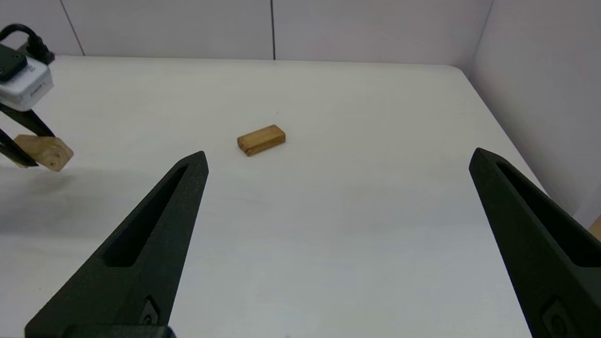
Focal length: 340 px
For the spot at pixel (389, 23) and the spot at pixel (64, 129), whose distance to the camera is larger? spot at pixel (389, 23)
For the spot at pixel (118, 22) and the spot at pixel (559, 291), whose distance to the camera is larger? spot at pixel (118, 22)
Range to the spot at pixel (190, 30)? Report lengths in cm. Leave out the unit. 66.4
So is the spot at pixel (482, 59) further from the camera than 30 centimeters, would you say? Yes or no? yes
